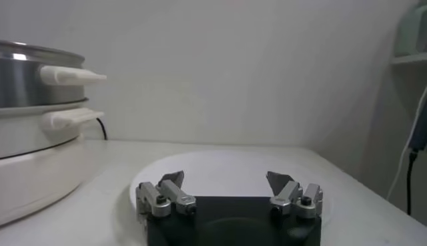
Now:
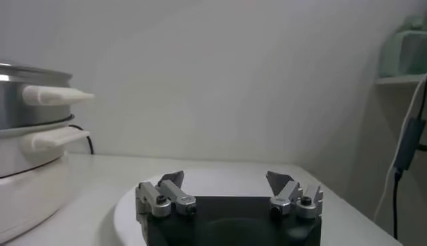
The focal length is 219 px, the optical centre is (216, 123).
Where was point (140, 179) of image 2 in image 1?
[153, 161]
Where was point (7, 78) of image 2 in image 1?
[24, 57]
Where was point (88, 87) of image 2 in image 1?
[99, 73]
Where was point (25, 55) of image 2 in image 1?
[37, 43]
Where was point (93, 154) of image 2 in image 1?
[106, 139]
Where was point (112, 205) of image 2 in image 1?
[125, 186]
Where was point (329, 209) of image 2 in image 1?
[341, 188]
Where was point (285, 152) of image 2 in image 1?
[295, 135]
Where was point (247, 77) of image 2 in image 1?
[256, 60]
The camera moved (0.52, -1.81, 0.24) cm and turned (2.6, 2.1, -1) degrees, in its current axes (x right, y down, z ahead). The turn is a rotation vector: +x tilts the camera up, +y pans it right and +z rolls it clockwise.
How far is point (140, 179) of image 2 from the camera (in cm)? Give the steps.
Match in image 1: (153, 161)
Lens distortion: small
Without the rotation = (153, 161) rotated by (-2.6, -2.1, 1) degrees = (143, 171)
Disparity in y = 171 - 179 = -8 px, too small to triangulate
Estimated depth ~ 50.0 cm
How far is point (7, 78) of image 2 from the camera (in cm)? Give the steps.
Match in image 1: (24, 57)
Lens distortion: small
Without the rotation = (24, 57) rotated by (-2.6, -2.1, 1) degrees = (13, 62)
Disparity in y = 62 - 78 = -16 px
Pixels from centre = 62 - 123 = -61 px
Depth = (focal length * move down - pixels from centre * move ahead) / disparity = (219 * (-1.81) - (-61) * 0.24) / (-16) = (-396.39 - (-14.64)) / (-16) = -381.75 / (-16) = 23.9 cm
